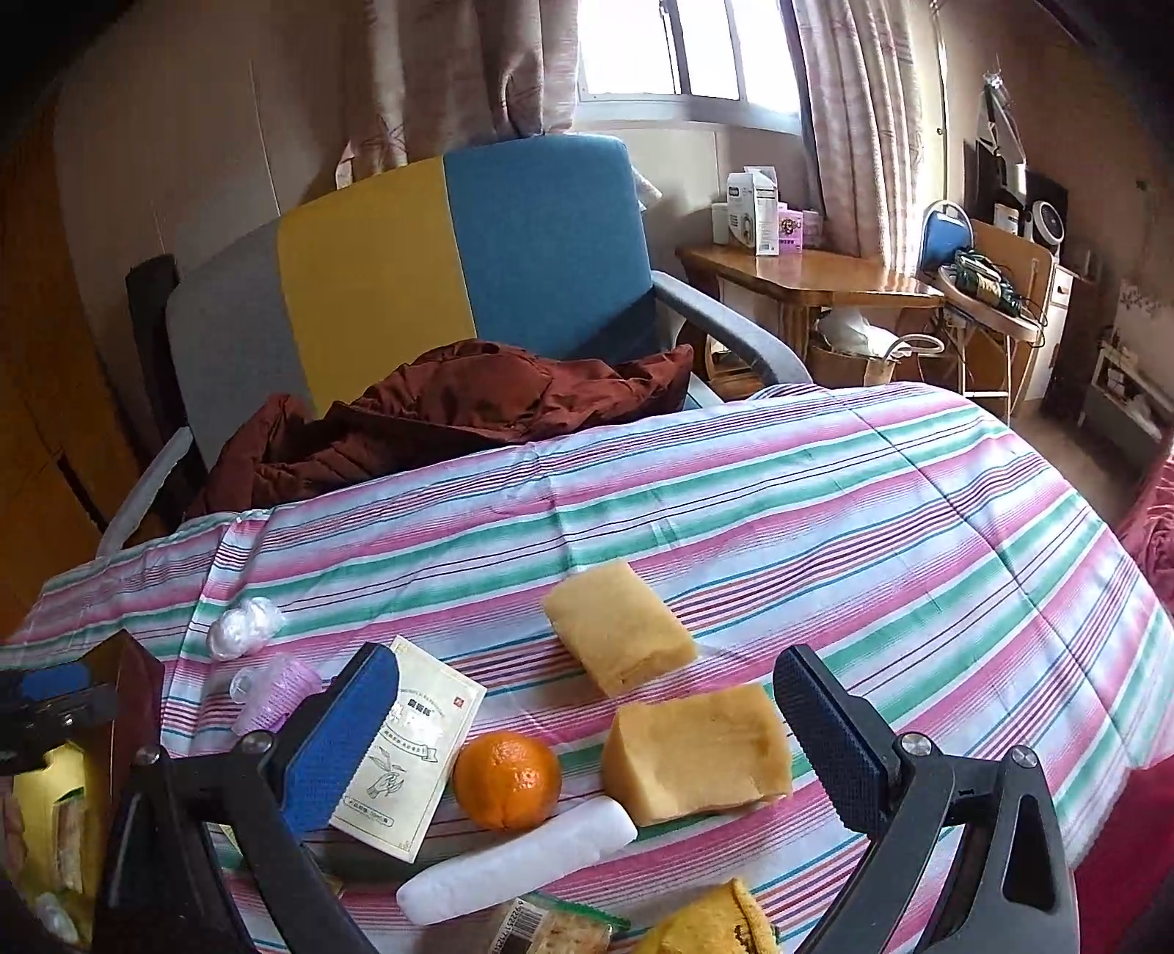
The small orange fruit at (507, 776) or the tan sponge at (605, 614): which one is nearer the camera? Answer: the small orange fruit
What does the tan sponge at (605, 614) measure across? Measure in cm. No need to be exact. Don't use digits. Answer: seven centimetres
